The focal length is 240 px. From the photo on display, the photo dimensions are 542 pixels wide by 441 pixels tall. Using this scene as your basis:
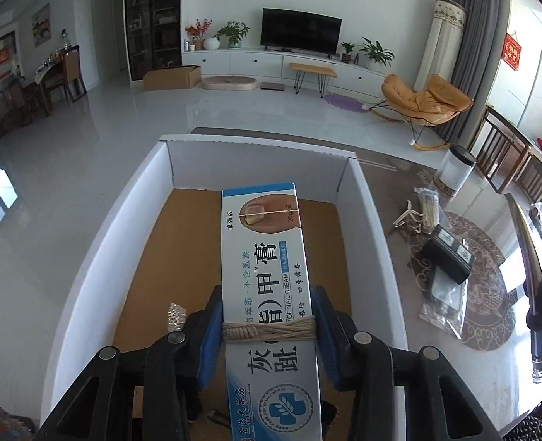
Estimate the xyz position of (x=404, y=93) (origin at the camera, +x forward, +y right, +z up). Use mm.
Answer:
(1757, 1259, 1211)

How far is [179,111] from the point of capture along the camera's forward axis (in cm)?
190.6

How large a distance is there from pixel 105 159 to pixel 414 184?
1.835 m

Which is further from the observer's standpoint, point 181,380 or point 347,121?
point 347,121

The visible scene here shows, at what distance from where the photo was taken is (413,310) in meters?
0.289

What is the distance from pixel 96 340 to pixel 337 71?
2.936 metres

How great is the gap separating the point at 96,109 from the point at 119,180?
1750 millimetres

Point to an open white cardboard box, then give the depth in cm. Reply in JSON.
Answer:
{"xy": [91, 257], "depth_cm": 19.4}

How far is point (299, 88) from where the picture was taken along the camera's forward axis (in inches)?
95.66

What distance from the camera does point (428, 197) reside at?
0.435m

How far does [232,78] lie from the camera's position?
2382mm

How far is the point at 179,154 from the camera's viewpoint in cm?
34.5

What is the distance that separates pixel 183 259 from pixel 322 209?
23.6 cm

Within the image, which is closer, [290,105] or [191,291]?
[191,291]

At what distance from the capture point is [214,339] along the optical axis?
0.286ft

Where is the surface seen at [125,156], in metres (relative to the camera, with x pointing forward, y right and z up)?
(1.432, -1.036, 0.470)

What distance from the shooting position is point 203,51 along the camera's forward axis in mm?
2205

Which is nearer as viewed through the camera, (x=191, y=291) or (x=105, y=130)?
(x=191, y=291)
